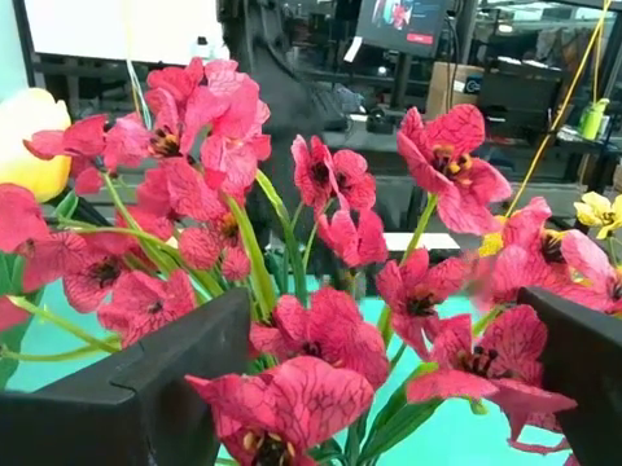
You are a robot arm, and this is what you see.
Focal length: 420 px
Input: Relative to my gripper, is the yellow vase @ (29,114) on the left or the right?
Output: left
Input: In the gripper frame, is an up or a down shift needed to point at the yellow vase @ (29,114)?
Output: up
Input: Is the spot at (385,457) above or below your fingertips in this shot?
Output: below
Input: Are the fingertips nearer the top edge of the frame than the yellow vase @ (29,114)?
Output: no
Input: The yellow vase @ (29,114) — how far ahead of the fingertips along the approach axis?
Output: about 7.2 cm
